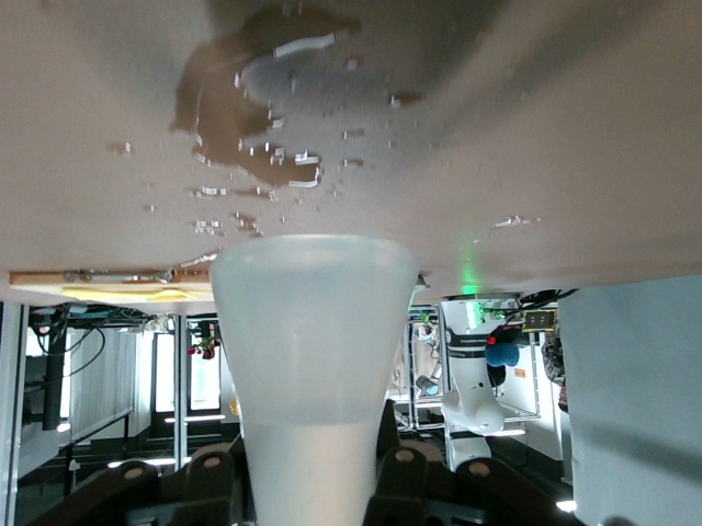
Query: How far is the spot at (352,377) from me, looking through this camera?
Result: 11.5 cm
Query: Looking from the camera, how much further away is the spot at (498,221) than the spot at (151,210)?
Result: 6.9 cm
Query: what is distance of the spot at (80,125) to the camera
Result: 15.1 cm
